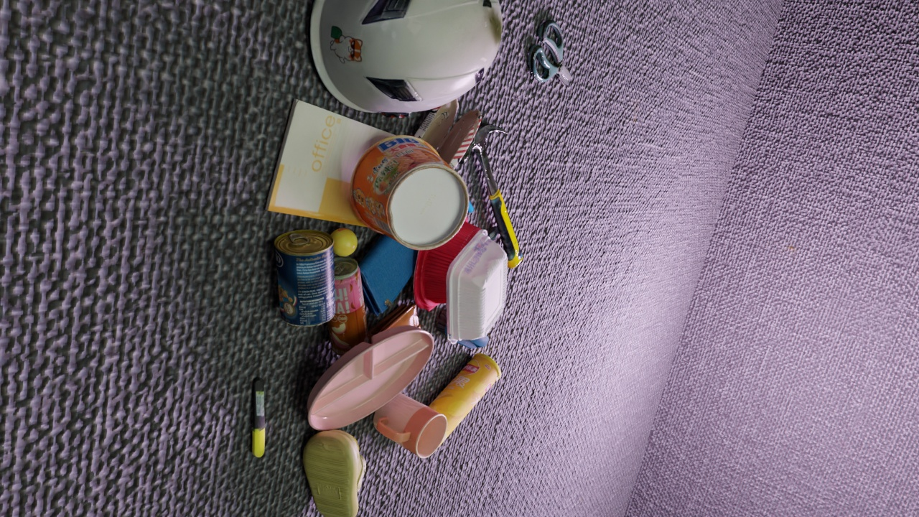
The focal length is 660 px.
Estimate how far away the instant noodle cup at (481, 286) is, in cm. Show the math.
Opposite edges: (479, 231), (476, 340)
Real span parallel to the image plane ≈ 18.2 cm
Apparent span = √((479 - 476)² + (340 - 231)²) = 109 px
Distance from the camera = focal length × real span / apparent span = 660 × 18.2 / 109 = 110.2 cm
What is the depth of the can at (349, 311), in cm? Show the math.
Opposite edges: (346, 257), (346, 351)
Real span parallel to the image plane ≈ 13.8 cm
Apparent span = 351 - 257 = 94 px
Distance from the camera = focal length × real span / apparent span = 660 × 13.8 / 94 = 96.9 cm
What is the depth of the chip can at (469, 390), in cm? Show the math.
Opposite edges: (501, 372), (444, 437)
Real span parallel to the image plane ≈ 17.2 cm
Apparent span = √((501 - 444)² + (437 - 372)²) = 86 px
Distance from the camera = focal length × real span / apparent span = 660 × 17.2 / 86 = 132.0 cm
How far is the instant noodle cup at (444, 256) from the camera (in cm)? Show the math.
Opposite edges: (465, 221), (421, 308)
Real span parallel to the image plane ≈ 16.8 cm
Apparent span = √((465 - 421)² + (308 - 221)²) = 97 px
Distance from the camera = focal length × real span / apparent span = 660 × 16.8 / 97 = 114.3 cm
